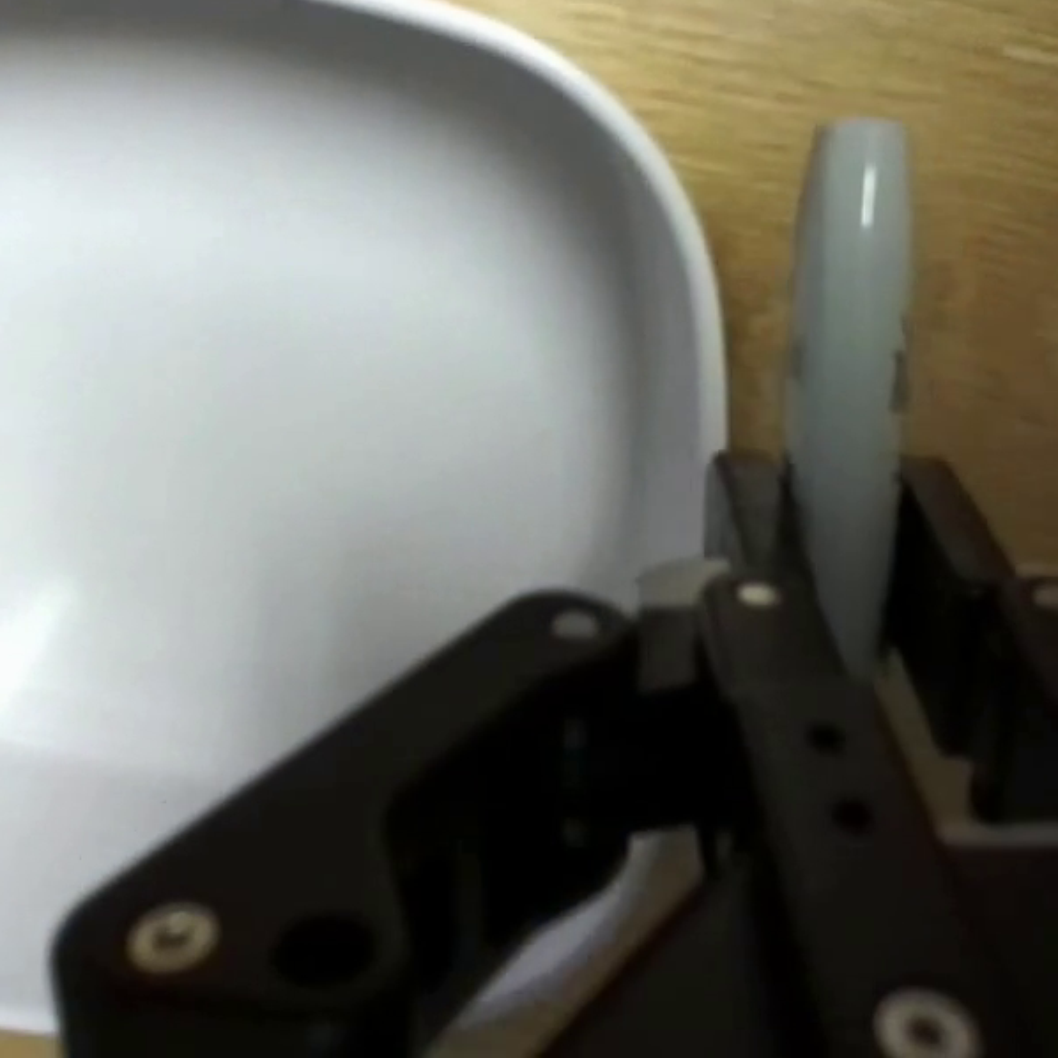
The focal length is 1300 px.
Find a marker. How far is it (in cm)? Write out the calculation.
Location: (851, 291)
Edge pixels: (788, 391), (899, 398)
Size in the image = √((899 - 788)² + (398 - 391)²) = 111 px
True size ≈ 1.3 cm
Distance from the camera = focal length · true size / size in the image = 1300 · 1.3 / 111 = 15.2 cm
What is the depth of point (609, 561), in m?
0.251
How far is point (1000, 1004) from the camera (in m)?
0.071
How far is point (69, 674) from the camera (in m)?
0.264
